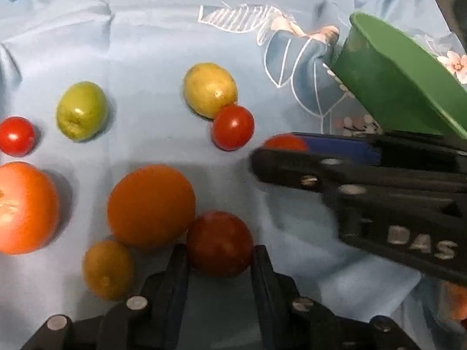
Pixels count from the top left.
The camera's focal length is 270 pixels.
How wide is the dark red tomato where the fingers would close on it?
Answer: approximately 2.9 cm
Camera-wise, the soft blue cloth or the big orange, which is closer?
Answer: the big orange
